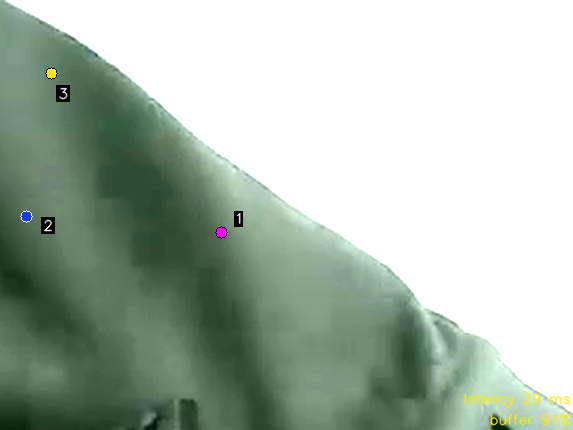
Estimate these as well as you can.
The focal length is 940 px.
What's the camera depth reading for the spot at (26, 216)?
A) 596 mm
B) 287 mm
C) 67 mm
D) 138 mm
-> D)
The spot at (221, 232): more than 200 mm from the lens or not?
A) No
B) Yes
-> A)
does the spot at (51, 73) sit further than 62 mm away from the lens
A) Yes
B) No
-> A)
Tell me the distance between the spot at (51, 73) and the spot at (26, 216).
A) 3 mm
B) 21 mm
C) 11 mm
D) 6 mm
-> B)
